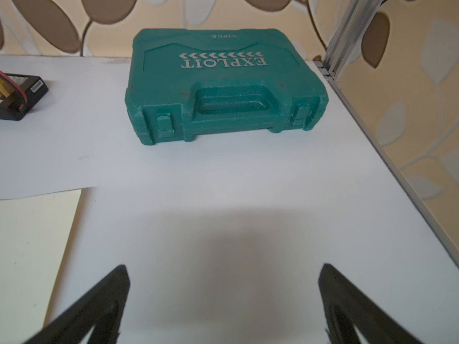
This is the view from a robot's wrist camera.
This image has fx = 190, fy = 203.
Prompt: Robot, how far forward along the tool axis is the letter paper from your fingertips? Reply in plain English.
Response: About 5 cm, forward only.

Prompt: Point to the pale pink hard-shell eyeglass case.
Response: No pale pink hard-shell eyeglass case in view, so I can't say.

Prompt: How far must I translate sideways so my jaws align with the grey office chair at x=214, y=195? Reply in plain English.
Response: This photo doesn't show any grey office chair.

